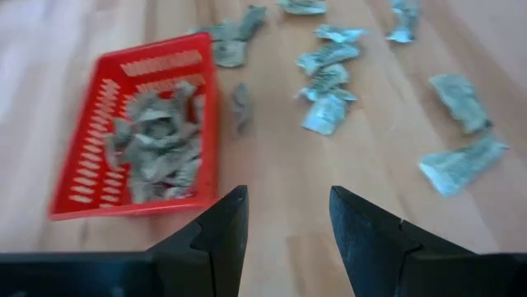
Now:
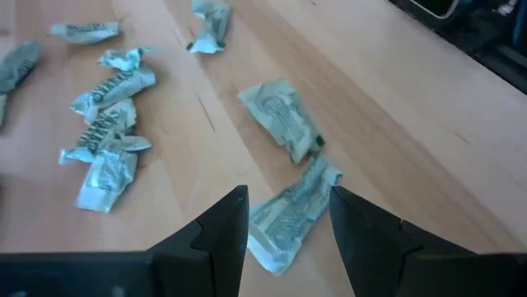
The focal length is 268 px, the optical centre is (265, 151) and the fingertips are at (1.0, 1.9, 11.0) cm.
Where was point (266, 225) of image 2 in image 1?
[444, 165]
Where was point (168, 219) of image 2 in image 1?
[368, 148]
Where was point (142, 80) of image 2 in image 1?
[349, 52]
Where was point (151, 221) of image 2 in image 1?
[356, 147]
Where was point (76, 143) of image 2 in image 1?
[309, 86]
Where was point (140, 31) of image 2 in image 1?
[340, 12]
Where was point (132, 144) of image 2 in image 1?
[347, 96]
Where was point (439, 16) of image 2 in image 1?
out of view
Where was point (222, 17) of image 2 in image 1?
[415, 15]
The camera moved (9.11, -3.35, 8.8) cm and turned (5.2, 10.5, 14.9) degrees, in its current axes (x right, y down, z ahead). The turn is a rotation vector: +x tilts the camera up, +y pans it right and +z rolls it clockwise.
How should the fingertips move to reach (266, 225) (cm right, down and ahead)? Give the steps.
Match in image 1: (444, 165)
Lens distortion: small
With the camera's turn undone = (444, 165) rotated by (-5.2, -10.5, -14.9) degrees = (382, 151)
Parallax in x = 382 - 266 = 116 px
Pixels from centre = 382 - 265 = 117 px
Depth = (focal length * move right - pixels from centre * move ahead) / parallax = (268 * 9.11 - 117 * 8.8) / 116 = (2441.48 - 1029.6) / 116 = 1411.88 / 116 = 12.2 cm
Right of the camera = (x - centre x) * depth / focal length = (266 - 265) * 12.2 / 268 = 0.0 cm
Down from the camera = (y - centre y) * depth / focal length = (225 - 151) * 12.2 / 268 = 3.4 cm
From the fingertips = (right, down, depth) - fingertips = (0.0, 3.4, 12.2) - (1.0, 1.9, 11.0) = (-1.0, 1.5, 1.2) cm
Between the fingers? maybe
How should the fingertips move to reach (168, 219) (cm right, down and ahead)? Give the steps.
Match in image 1: (368, 148)
Lens distortion: small
With the camera's turn undone = (368, 148) rotated by (-5.2, -10.5, -14.9) degrees = (314, 153)
Parallax in x = 314 - 168 = 146 px
Pixels from centre = 314 - 265 = 49 px
Depth = (focal length * move right - pixels from centre * move ahead) / parallax = (268 * 9.11 - 49 * 8.8) / 146 = (2441.48 - 431.2) / 146 = 2010.28 / 146 = 13.8 cm
Right of the camera = (x - centre x) * depth / focal length = (168 - 265) * 13.8 / 268 = -5.0 cm
Down from the camera = (y - centre y) * depth / focal length = (219 - 151) * 13.8 / 268 = 3.5 cm
From the fingertips = (right, down, depth) - fingertips = (-5.0, 3.5, 13.8) - (1.0, 1.9, 11.0) = (-6.0, 1.6, 2.8) cm
Between the fingers? no
